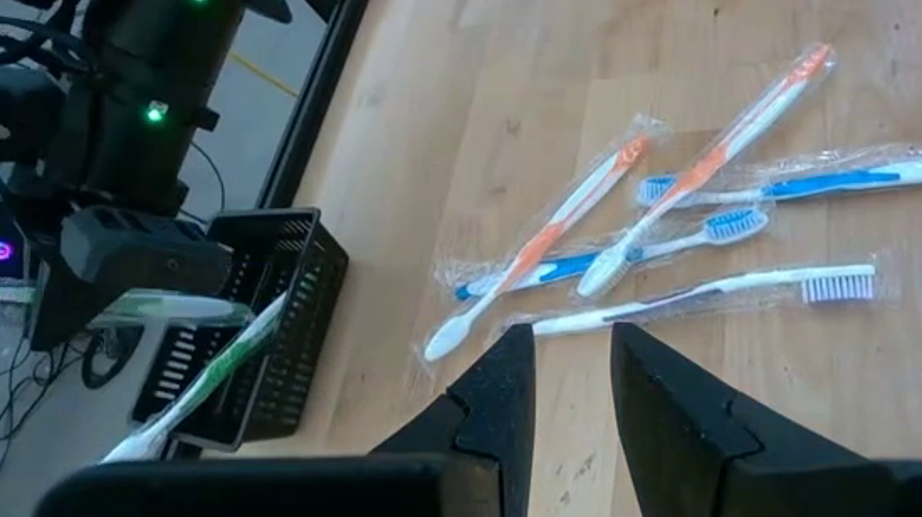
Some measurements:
Straight-line range from the fingertips to the black basket @ (309, 259): 28.3 centimetres.
Distance from the fingertips to the white toothbrush @ (452, 333): 21.6 centimetres.
